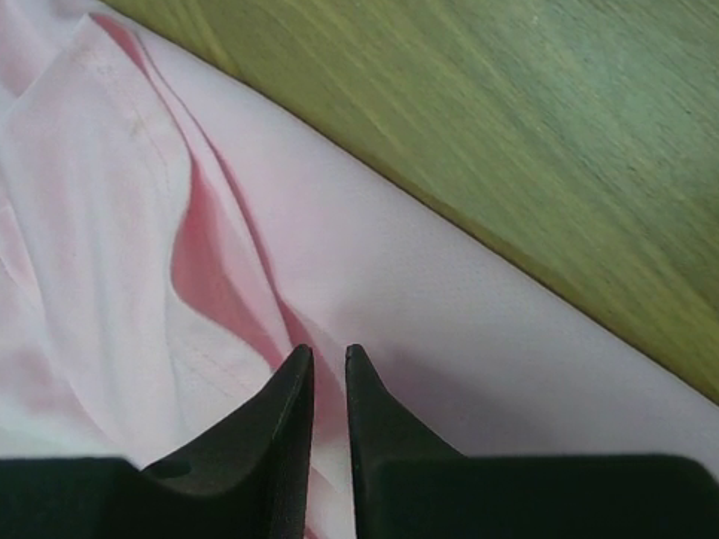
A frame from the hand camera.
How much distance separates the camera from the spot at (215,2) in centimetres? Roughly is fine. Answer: 18
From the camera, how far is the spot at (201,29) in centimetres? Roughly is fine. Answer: 19
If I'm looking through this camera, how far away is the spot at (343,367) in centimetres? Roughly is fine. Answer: 16
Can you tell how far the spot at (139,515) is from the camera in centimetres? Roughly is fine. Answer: 4
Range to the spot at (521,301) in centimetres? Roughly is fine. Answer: 14
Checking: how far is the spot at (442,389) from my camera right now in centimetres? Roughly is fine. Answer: 15
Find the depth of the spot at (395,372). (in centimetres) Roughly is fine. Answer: 16
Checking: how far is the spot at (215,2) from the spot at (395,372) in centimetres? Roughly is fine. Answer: 13
